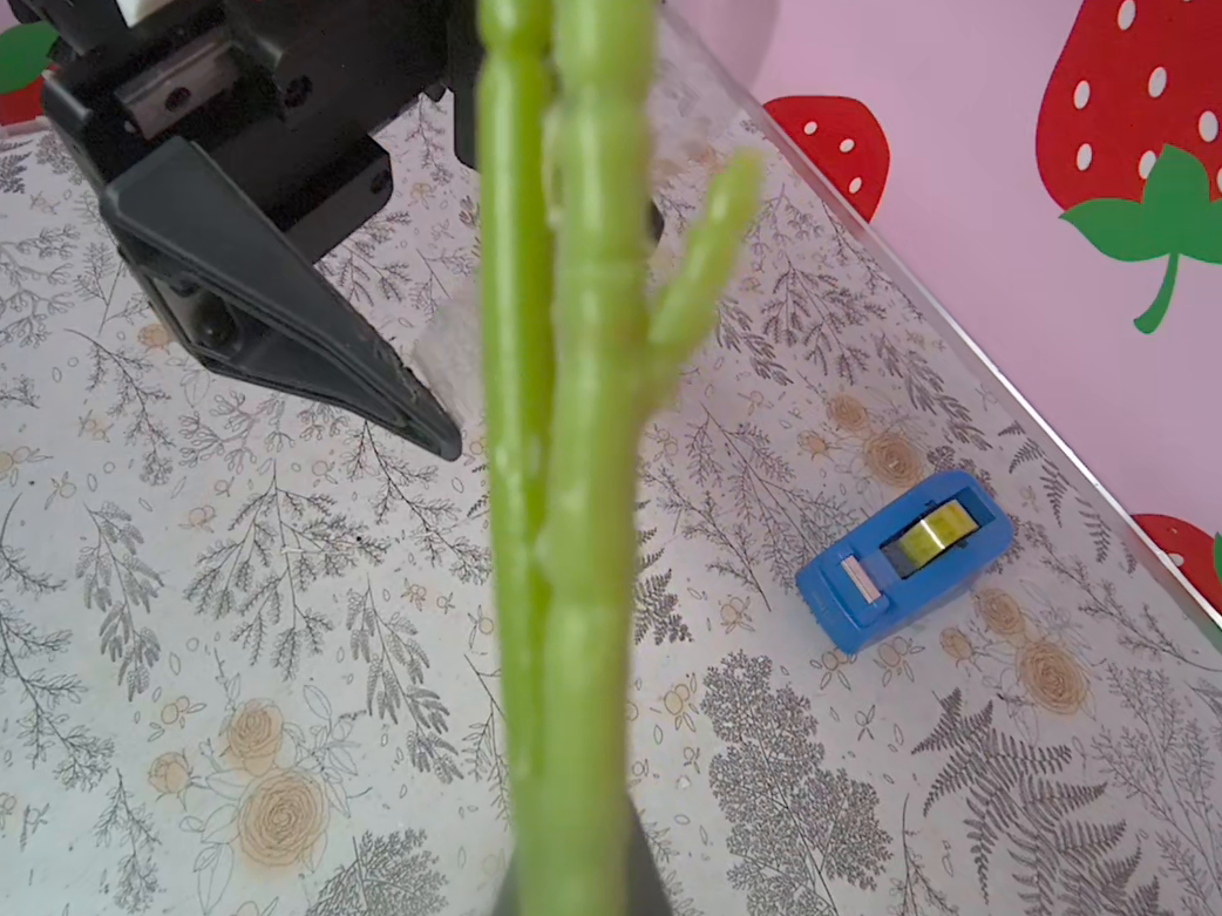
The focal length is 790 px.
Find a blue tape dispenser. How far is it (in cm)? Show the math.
Pixel: (941, 533)
Opposite edges: (820, 624), (992, 499)
Size in the image = √((992 - 820)² + (624 - 499)²) = 213 px
Real size ≈ 12.4 cm
Depth = focal length × real size / size in the image = 790 × 12.4 / 213 = 46.0 cm
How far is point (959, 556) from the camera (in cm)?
45.0
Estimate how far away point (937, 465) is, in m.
0.54
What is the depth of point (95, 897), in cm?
34.8
